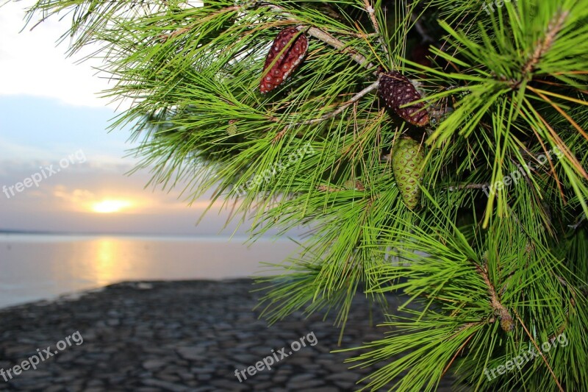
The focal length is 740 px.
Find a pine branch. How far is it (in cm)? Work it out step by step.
Location: (497, 302)
Edges: (479, 265), (511, 331)
Apparent span = √((511 - 479)² + (331 - 265)²) = 73 px
Real span ≈ 7.1 cm
Distance = focal length × real span / apparent span = 740 × 7.1 / 73 = 72.0 cm
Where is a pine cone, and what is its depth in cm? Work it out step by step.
Location: (408, 169)
Edges: (406, 137), (411, 209)
Apparent span = √((411 - 406)² + (209 - 137)²) = 72 px
Real span ≈ 7.5 cm
Distance = focal length × real span / apparent span = 740 × 7.5 / 72 = 77.1 cm
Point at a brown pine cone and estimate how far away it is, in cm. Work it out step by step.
Location: (284, 59)
Edges: (262, 93), (298, 31)
Apparent span = √((298 - 262)² + (93 - 31)²) = 72 px
Real span ≈ 7.2 cm
Distance = focal length × real span / apparent span = 740 × 7.2 / 72 = 74.0 cm
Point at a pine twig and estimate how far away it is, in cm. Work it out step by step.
Location: (328, 114)
Edges: (274, 137), (378, 84)
Apparent span = √((378 - 274)² + (137 - 84)²) = 117 px
Real span ≈ 12.2 cm
Distance = focal length × real span / apparent span = 740 × 12.2 / 117 = 77.2 cm
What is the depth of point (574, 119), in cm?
83.8
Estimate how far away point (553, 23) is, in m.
0.513
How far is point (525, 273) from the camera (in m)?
0.766
